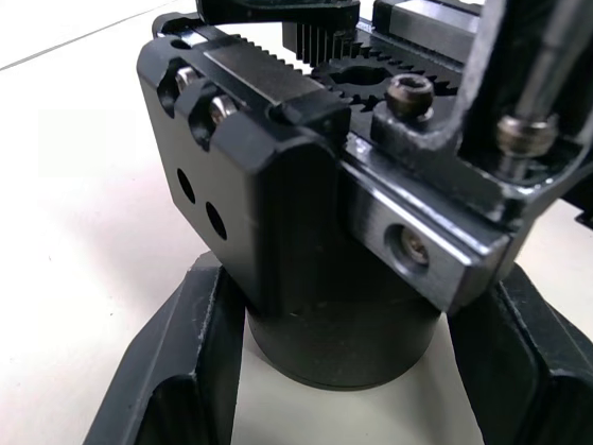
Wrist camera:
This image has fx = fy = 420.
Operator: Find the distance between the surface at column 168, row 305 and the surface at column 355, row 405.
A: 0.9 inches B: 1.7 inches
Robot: B
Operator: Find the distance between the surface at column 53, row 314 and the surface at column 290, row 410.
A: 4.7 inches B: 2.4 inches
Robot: B
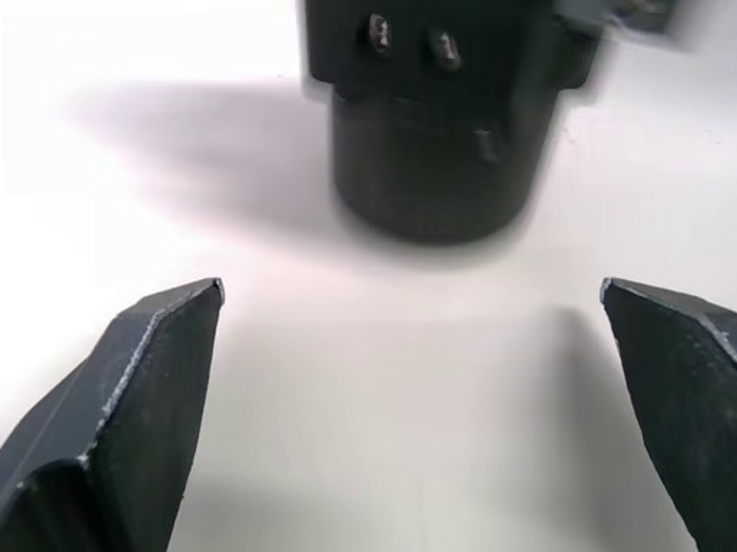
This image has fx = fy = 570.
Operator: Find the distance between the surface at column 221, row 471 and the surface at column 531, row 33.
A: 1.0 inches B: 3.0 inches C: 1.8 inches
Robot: B
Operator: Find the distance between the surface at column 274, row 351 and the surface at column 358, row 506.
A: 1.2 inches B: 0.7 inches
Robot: A
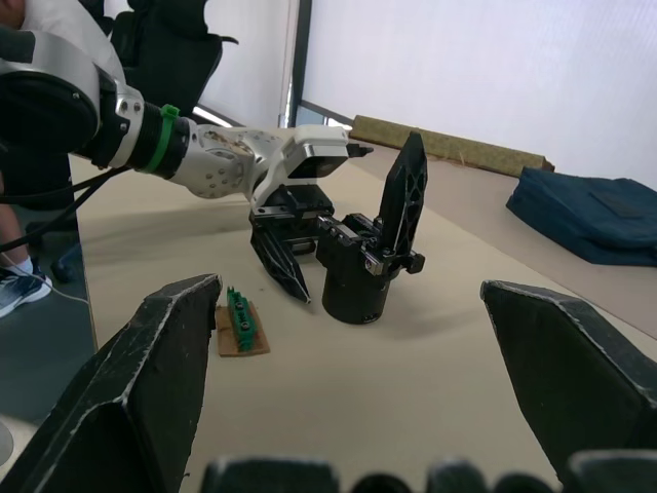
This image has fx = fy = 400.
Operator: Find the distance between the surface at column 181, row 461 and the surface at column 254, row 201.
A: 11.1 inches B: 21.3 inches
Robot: A
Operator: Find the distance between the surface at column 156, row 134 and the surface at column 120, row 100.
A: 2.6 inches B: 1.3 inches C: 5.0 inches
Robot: B
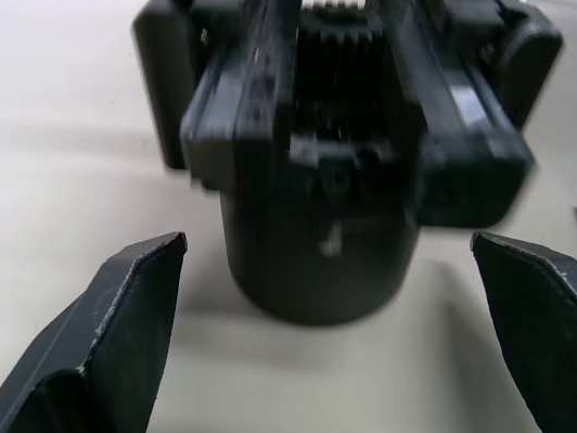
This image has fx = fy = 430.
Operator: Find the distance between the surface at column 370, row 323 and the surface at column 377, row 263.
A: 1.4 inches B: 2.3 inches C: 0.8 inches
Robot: C
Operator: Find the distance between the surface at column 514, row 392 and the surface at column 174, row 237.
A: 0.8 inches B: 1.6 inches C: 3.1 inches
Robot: C
